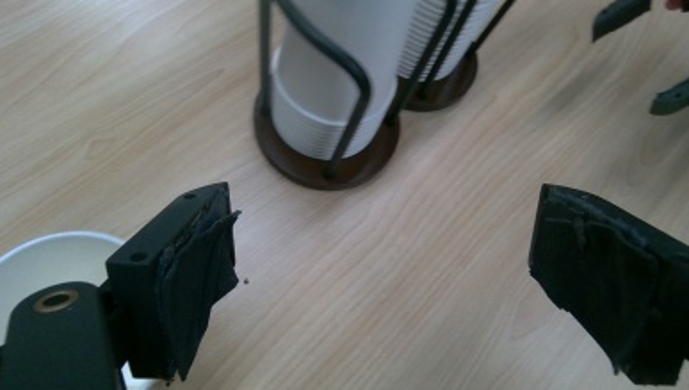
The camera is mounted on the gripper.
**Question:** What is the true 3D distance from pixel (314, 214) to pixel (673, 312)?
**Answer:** Estimated: 21.3 cm.

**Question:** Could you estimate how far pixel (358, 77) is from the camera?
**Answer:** 15.8 cm from the camera.

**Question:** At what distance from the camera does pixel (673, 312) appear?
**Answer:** The camera is 6.6 cm from pixel (673, 312).

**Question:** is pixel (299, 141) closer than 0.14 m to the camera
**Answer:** No.

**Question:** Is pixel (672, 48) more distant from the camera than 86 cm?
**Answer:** No.

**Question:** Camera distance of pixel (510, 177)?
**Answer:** Depth: 30.2 cm.

